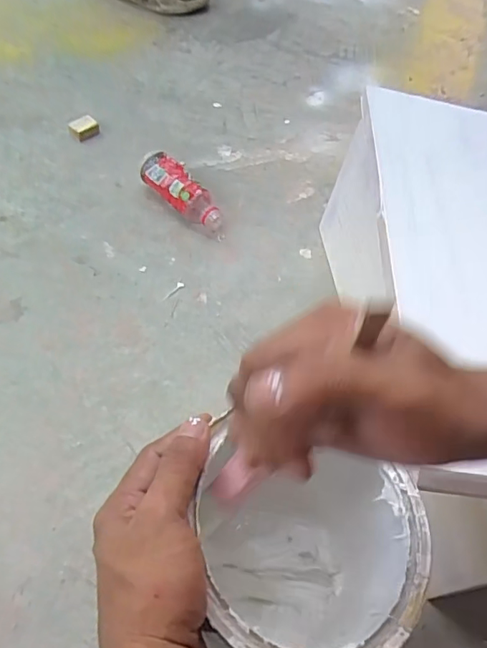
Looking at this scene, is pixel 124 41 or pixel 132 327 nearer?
pixel 132 327

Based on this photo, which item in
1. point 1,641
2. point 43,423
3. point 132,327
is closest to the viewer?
point 1,641

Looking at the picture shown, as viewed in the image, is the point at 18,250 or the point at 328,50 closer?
the point at 18,250

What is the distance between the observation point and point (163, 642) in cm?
23.6

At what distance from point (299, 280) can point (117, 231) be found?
259 mm

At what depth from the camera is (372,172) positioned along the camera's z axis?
1.820 feet

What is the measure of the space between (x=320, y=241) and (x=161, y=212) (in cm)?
23.1

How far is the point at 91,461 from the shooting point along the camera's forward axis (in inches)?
21.31

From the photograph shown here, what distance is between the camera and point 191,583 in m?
0.251

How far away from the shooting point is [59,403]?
0.570 meters

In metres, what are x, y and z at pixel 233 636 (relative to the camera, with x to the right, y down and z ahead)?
(-0.005, 0.163, 0.268)

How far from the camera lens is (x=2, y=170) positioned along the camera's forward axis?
2.505 ft

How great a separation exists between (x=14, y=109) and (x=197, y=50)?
1.174 ft

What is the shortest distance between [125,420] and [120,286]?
18.6cm

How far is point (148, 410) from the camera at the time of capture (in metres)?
0.578

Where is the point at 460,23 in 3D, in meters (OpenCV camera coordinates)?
(0.469, -0.648, 1.108)

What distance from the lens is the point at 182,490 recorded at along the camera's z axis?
27.6 centimetres

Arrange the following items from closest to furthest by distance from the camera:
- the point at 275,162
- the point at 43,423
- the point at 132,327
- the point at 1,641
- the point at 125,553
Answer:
1. the point at 125,553
2. the point at 1,641
3. the point at 43,423
4. the point at 132,327
5. the point at 275,162

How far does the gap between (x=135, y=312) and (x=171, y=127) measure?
0.379 meters

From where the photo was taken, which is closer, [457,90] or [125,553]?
[125,553]

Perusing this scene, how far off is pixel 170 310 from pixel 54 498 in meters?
0.255

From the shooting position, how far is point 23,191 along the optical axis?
2.435 feet

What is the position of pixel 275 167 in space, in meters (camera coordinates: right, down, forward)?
(0.050, -0.247, 0.807)
